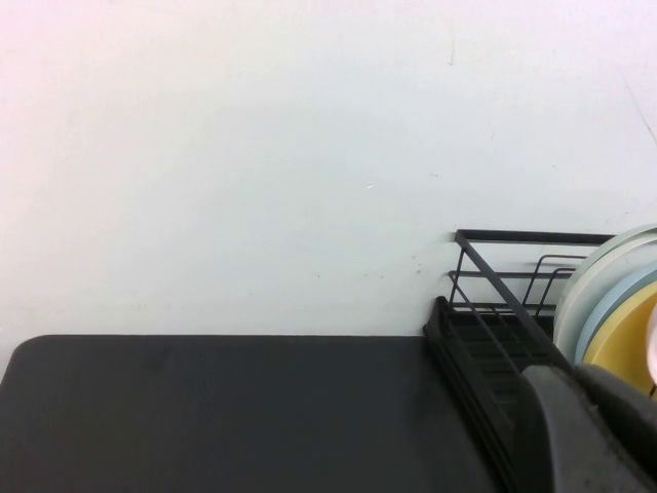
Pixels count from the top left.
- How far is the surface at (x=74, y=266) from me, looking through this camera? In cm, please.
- Approximately 63.5 cm.
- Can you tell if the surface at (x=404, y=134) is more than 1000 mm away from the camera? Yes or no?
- No
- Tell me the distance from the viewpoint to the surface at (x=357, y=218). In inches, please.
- It's roughly 26.4 in from the lens.
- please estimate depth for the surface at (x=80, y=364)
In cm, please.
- Somewhere near 61.3 cm.
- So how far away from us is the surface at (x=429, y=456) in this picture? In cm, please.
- Maybe 56.9 cm.
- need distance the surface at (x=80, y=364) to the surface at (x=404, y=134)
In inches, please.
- ~15.6 in
